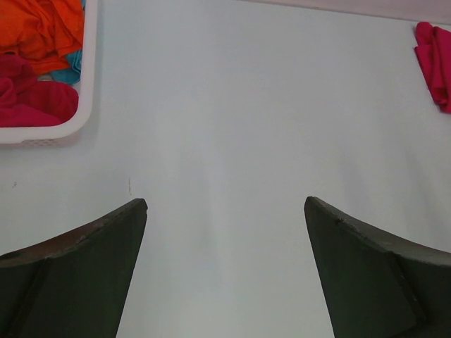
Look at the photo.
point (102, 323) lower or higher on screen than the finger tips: Lower.
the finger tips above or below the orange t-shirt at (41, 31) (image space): Below.
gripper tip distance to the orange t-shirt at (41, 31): 38 cm.
